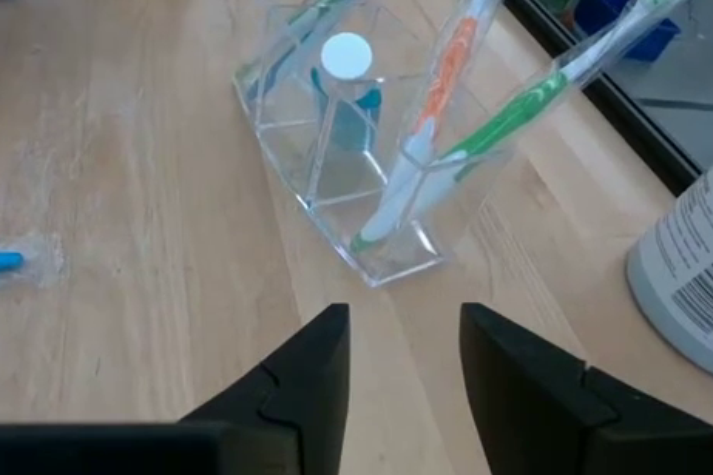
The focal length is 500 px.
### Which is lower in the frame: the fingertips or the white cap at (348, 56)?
The fingertips.

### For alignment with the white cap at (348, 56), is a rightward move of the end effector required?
No.

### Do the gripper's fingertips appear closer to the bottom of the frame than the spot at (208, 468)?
No.

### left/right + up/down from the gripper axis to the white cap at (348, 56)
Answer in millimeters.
14 mm left and 54 mm up.

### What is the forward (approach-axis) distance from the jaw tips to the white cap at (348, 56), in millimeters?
145 mm.

